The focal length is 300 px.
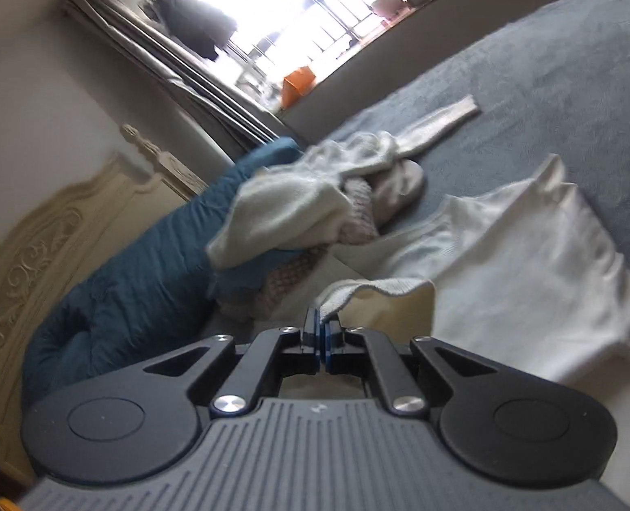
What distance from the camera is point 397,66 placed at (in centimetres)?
131.4

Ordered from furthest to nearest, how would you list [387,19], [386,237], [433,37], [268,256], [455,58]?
[387,19] → [433,37] → [455,58] → [268,256] → [386,237]

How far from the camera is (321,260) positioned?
41.6 centimetres

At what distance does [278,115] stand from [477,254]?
1777mm

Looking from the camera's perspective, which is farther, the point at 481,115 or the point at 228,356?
the point at 481,115

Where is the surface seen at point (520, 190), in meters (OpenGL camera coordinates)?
(0.213, 0.066, -0.258)

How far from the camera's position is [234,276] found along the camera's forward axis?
0.525 meters

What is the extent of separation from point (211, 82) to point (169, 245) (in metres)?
1.213

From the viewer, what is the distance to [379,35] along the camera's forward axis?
123.5cm

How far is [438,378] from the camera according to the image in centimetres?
6.9

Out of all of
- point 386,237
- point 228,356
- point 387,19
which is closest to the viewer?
point 228,356

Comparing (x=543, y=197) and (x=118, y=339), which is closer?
(x=543, y=197)

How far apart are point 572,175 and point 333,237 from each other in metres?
0.314

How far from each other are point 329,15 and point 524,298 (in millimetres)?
2399

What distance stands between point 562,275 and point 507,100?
356mm

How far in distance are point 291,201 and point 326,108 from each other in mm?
1430

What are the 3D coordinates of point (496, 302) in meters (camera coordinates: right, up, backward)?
(0.158, -0.043, -0.229)

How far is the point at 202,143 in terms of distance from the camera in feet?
5.571

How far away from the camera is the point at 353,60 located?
53.85 inches

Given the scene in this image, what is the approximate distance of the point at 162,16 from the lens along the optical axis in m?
1.426

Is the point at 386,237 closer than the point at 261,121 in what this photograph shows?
Yes

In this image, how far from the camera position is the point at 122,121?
138.8 cm

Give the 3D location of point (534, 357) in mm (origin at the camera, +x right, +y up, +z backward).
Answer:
(159, -76, -169)
